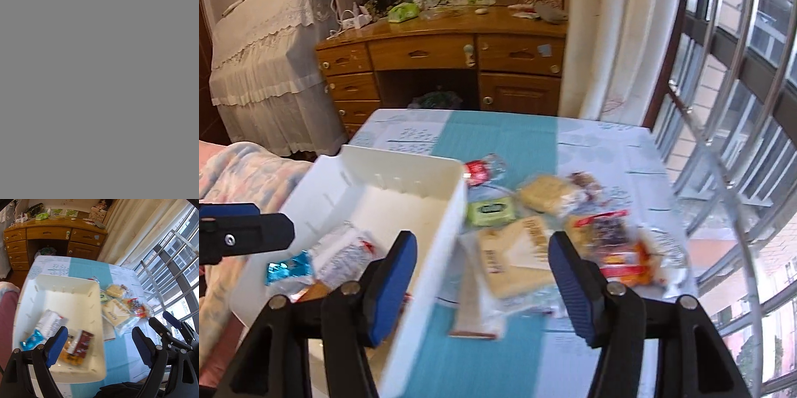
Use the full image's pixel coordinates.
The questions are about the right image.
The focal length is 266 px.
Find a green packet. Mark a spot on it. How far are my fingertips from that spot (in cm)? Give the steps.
Where the fingertips would meet: at (485, 240), depth ≈ 12.9 cm
Green packet: at (490, 210), depth ≈ 37.0 cm
Forward = object depth − fingertip depth = 37.0 − 12.9 = 24.1 cm
Right of the fingertips ≈ 1.1 cm
Down from the fingertips ≈ 2.6 cm
Total distance = √(forward² + right² + down²) = √(24.1² + 1.1² + 2.6²) = 24.3 cm
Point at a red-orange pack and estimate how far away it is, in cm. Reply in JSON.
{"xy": [616, 245], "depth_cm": 28.2}
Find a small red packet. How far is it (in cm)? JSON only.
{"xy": [479, 169], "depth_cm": 40.9}
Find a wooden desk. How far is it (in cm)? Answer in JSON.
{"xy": [438, 55], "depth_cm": 96.8}
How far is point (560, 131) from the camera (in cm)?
50.9
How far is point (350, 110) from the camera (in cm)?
127.9
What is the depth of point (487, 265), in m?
0.275
